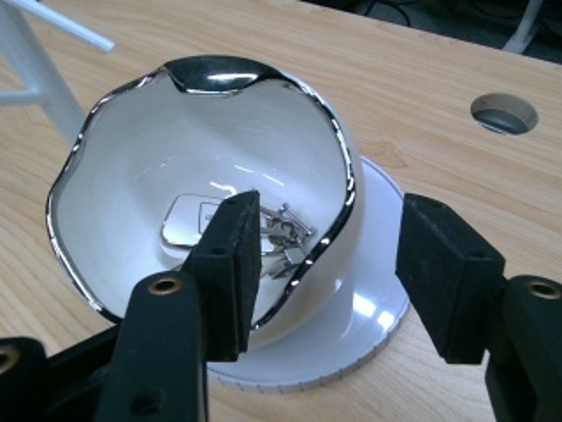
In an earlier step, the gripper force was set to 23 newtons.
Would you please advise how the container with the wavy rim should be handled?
Grip it gently and keep it upright.
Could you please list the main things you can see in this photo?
A white bowl with a shiny silver rim holding a small white object and some metal pieces, a round white base, a wooden table with a round hole, and black gripper jaws are in view.
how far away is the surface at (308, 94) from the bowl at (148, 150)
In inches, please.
3.7 inches
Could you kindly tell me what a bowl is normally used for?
A bowl is normally used for holding food or small items.
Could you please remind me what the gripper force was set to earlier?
The gripper force was set to 23 newtons.
